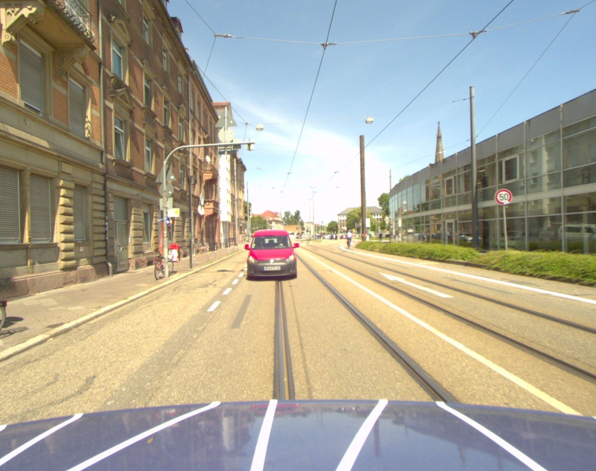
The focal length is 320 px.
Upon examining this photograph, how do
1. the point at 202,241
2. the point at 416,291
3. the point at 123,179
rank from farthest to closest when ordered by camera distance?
the point at 202,241 → the point at 123,179 → the point at 416,291

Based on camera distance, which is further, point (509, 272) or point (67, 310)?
point (509, 272)

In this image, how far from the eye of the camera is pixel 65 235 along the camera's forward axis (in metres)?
9.66

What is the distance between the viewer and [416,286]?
10100mm

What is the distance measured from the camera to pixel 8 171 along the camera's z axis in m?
7.71

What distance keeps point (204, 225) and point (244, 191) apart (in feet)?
124

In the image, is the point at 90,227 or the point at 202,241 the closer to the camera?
the point at 90,227

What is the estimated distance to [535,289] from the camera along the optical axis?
9.41 metres

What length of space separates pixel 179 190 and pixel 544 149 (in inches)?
822

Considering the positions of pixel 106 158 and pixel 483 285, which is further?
pixel 106 158

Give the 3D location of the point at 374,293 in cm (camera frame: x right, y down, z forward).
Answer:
(205, 159, 905)

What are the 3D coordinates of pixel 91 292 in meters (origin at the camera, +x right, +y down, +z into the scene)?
(-6.27, 1.74, 9.32)

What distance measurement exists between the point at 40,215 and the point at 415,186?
32280 mm

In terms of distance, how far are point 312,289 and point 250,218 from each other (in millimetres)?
67850

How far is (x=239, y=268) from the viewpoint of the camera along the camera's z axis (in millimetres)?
16712

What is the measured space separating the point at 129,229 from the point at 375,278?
1104 centimetres

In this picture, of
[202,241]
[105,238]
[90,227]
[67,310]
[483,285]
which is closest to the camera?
[67,310]

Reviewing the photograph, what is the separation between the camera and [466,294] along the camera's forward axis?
8.74 metres

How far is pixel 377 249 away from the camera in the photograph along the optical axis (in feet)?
88.7

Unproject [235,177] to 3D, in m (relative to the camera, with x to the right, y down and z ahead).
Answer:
(-10.43, -9.29, 51.99)

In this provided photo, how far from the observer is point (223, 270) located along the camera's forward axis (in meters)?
15.9

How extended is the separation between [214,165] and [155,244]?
19.5 m

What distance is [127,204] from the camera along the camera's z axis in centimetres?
1443
